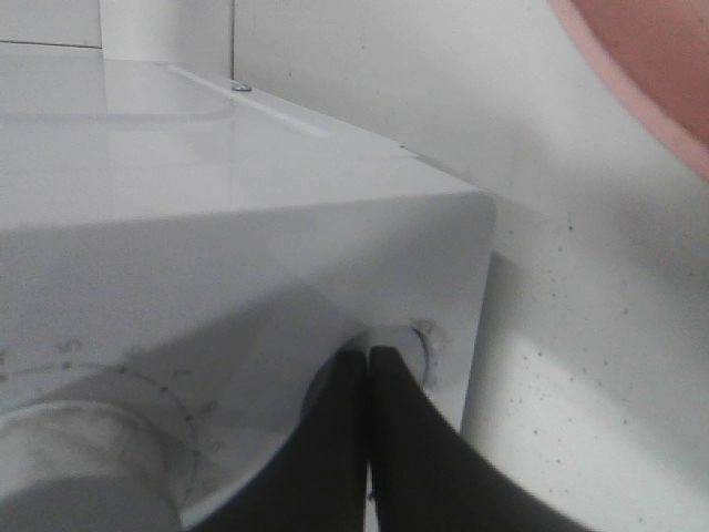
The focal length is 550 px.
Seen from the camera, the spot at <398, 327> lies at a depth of 11 centimetres.
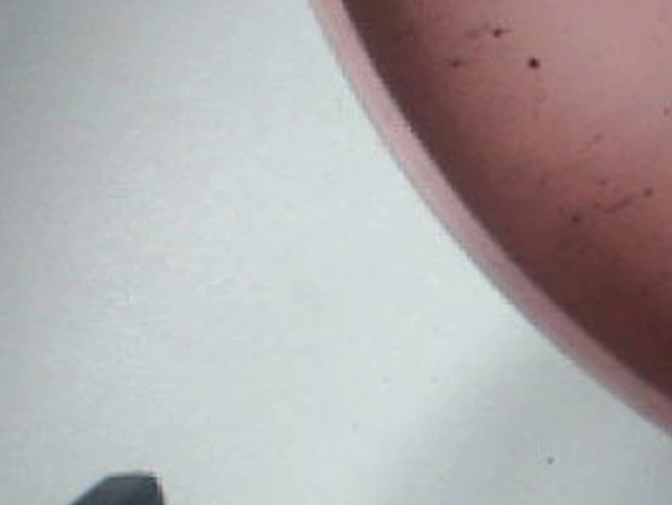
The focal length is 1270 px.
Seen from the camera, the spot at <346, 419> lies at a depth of 21 centimetres.
